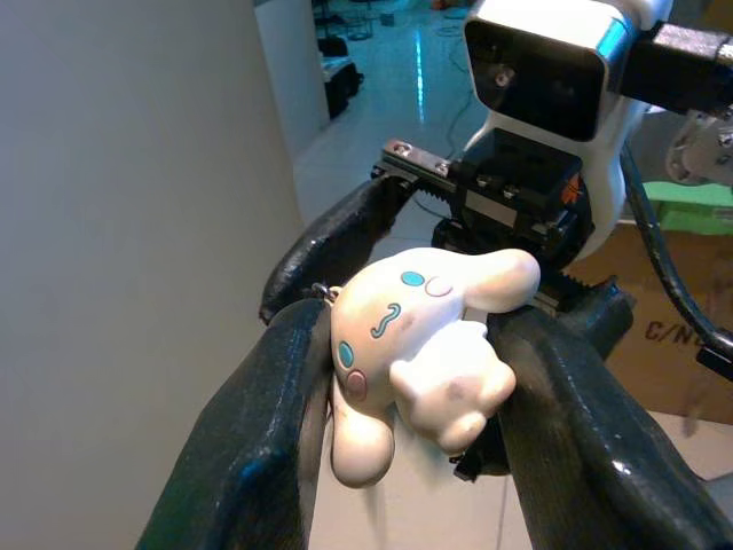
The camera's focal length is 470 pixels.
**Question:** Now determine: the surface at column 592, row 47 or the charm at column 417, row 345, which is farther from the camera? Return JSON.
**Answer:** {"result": "surface at column 592, row 47"}

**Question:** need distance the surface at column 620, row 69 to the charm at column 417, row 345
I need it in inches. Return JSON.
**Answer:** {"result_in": 3.6}

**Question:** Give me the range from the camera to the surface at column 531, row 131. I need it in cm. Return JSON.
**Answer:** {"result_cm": 14.6}

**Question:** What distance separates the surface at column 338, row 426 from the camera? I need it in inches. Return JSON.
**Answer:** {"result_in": 3.5}

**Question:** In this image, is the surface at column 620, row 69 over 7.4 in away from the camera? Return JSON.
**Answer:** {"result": false}

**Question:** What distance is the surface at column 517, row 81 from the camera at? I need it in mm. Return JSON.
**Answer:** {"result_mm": 130}

